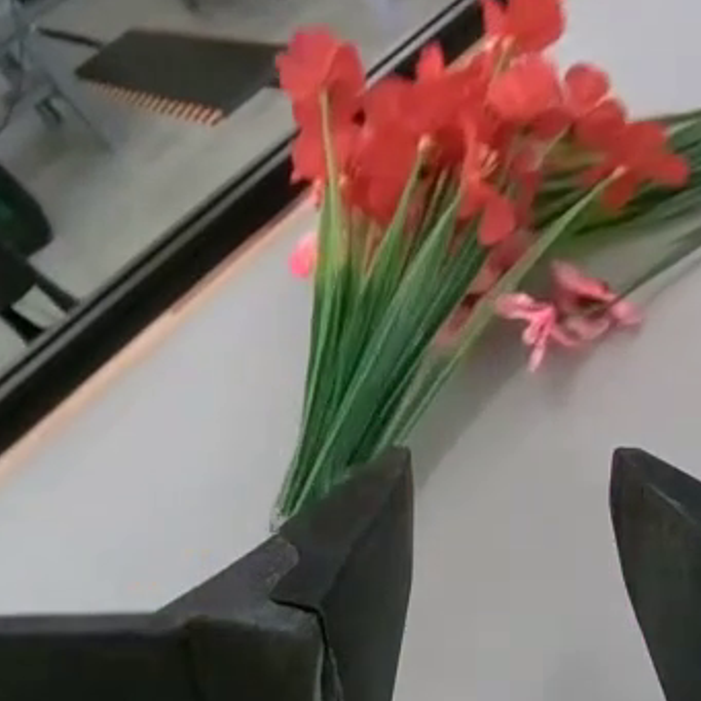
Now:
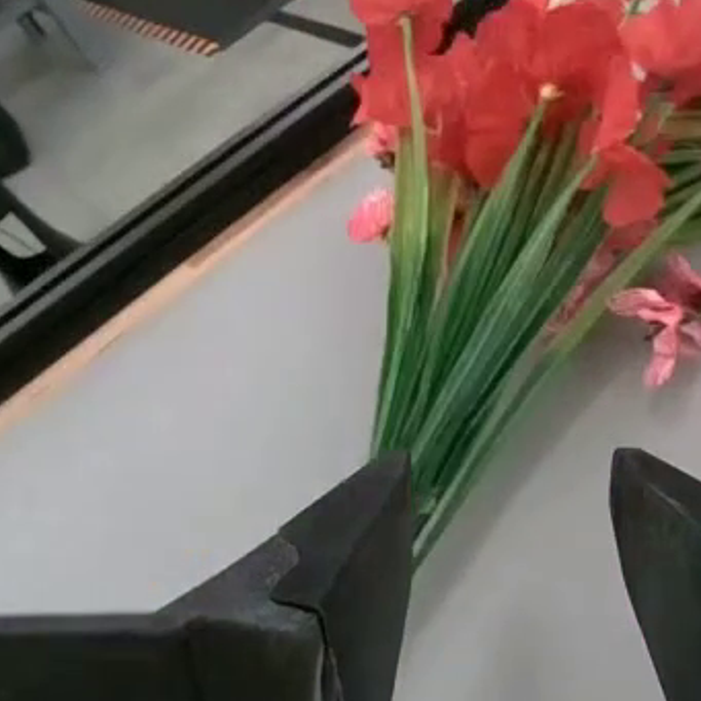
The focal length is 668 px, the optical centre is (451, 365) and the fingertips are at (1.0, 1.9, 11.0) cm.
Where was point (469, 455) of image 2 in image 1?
[378, 446]
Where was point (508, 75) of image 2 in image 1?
[395, 131]
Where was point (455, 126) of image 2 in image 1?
[363, 176]
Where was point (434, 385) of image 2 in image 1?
[345, 387]
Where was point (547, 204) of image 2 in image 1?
[429, 230]
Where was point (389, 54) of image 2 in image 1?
[312, 121]
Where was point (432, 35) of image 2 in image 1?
[348, 103]
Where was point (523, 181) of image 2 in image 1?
[419, 216]
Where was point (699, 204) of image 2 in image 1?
[571, 221]
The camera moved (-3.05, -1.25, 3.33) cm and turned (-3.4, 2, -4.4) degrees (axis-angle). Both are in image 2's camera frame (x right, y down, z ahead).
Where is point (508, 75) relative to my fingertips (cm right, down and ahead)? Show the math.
Match in image 1: (395, 131)
Lens distortion: small
Without the rotation = (395, 131) rotated by (3.4, -2, 4.4) degrees = (390, 80)
Disparity in x = 390 - 508 = -118 px
Pixels from centre = 390 - 451 = -61 px
Depth = (focal length * move right - pixels from centre * move ahead) / disparity = (668 * (-3.05) - (-61) * 3.33) / (-118) = (-2037.4 - (-203.13)) / (-118) = -1834.27 / (-118) = 15.5 cm
Right of the camera = (x - centre x) * depth / focal length = (508 - 451) * 15.5 / 668 = 1.3 cm
Down from the camera = (y - centre y) * depth / focal length = (75 - 365) * 15.5 / 668 = -6.7 cm
From the fingertips = (right, down, depth) - fingertips = (1.3, -6.7, 15.5) - (1.0, 1.9, 11.0) = (0.3, -8.6, 4.5) cm
If I closed now, would that point be between the fingertips? no
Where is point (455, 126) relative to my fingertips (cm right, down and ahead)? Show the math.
Match in image 1: (363, 176)
Lens distortion: small
Without the rotation = (363, 176) rotated by (3.4, -2, 4.4) degrees = (354, 124)
Disparity in x = 354 - 455 = -101 px
Pixels from centre = 354 - 451 = -97 px
Depth = (focal length * move right - pixels from centre * move ahead) / disparity = (668 * (-3.05) - (-97) * 3.33) / (-101) = (-2037.4 - (-323.01)) / (-101) = -1714.39 / (-101) = 17.0 cm
Right of the camera = (x - centre x) * depth / focal length = (455 - 451) * 17.0 / 668 = 0.1 cm
Down from the camera = (y - centre y) * depth / focal length = (126 - 365) * 17.0 / 668 = -6.1 cm
From the fingertips = (right, down, depth) - fingertips = (0.1, -6.1, 17.0) - (1.0, 1.9, 11.0) = (-0.9, -8.0, 6.0) cm
If I closed now, would that point be between the fingertips? no
